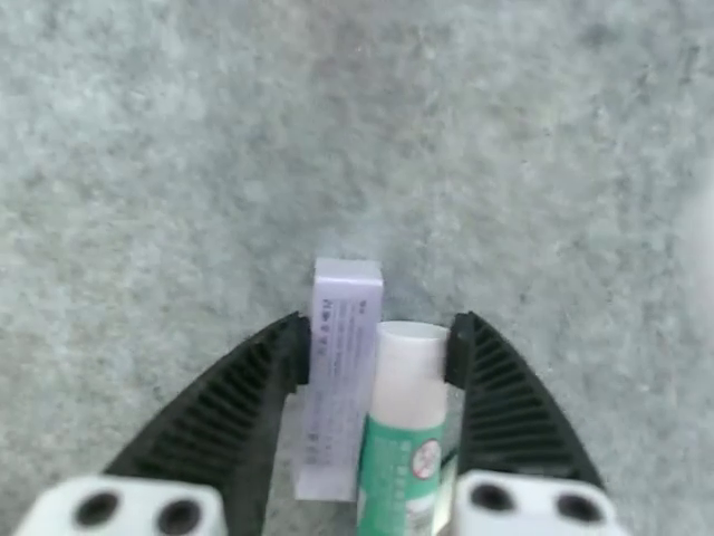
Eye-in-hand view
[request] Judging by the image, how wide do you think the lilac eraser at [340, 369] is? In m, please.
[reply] 0.015m
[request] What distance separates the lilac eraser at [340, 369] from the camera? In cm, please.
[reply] 11.9cm
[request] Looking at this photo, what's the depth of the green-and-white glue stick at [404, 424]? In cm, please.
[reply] 12.0cm
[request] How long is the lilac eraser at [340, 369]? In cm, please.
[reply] 6.2cm
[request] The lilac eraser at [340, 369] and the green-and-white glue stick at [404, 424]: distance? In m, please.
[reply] 0.020m
